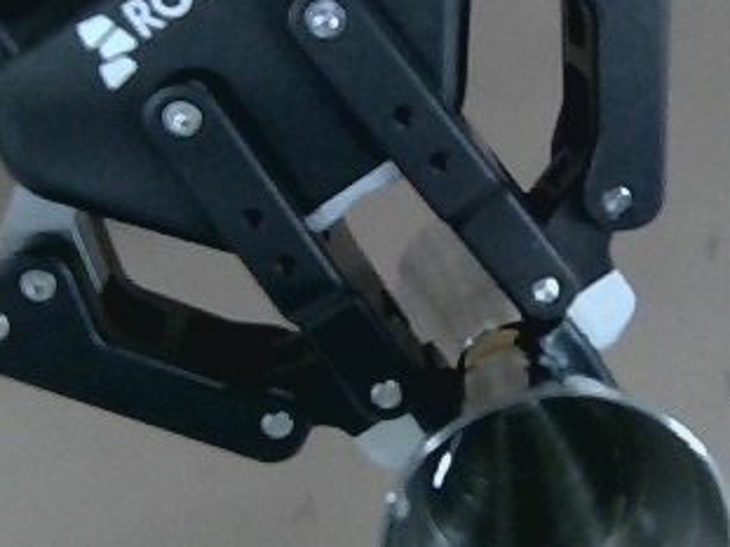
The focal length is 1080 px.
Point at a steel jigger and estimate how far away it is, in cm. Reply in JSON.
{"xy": [564, 491], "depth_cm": 16.3}
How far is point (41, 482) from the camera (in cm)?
35.9
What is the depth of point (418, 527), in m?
0.15
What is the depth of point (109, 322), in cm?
16.7
